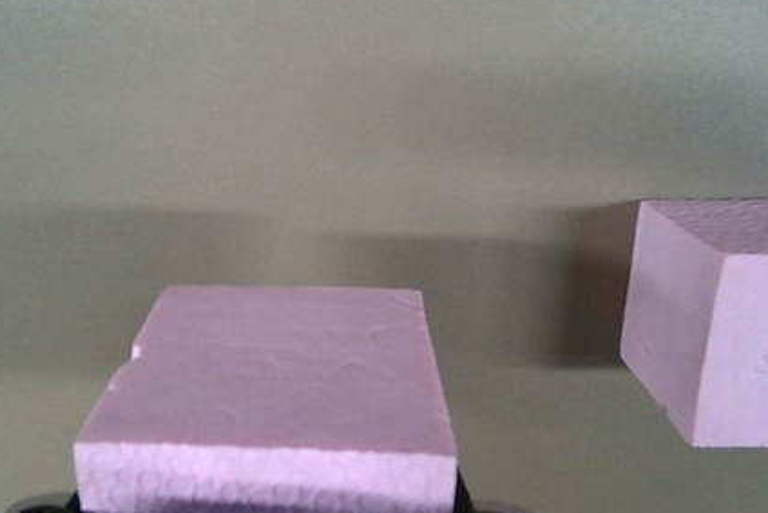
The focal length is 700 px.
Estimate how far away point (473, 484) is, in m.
0.287
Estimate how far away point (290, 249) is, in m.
0.259
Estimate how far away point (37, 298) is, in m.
0.267
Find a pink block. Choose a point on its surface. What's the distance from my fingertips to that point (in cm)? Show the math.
Where the fingertips would meet: at (284, 480), depth ~ 16.4 cm
Pink block: at (763, 316), depth ~ 19.9 cm
Forward = object depth - fingertip depth = 19.9 - 16.4 = 3.5 cm
Right of the fingertips ~ 13.4 cm
Down from the fingertips ~ -3.3 cm
Straight-line distance = sqrt(forward**2 + right**2 + down**2) = sqrt(3.5**2 + 13.4**2 + (-3.3)**2) = 14.2 cm
